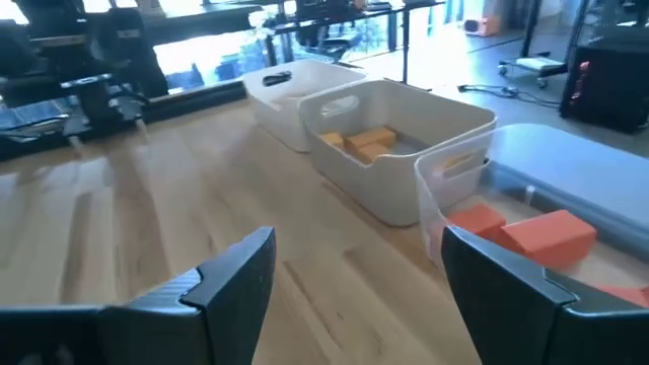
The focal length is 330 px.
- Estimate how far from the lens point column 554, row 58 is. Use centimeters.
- 336 centimeters
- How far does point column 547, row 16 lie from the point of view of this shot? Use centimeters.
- 384 centimeters
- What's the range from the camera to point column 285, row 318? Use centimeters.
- 24 centimeters
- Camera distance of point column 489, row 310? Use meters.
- 0.08 meters
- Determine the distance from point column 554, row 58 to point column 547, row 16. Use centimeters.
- 87 centimeters
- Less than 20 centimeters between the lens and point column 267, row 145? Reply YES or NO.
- NO
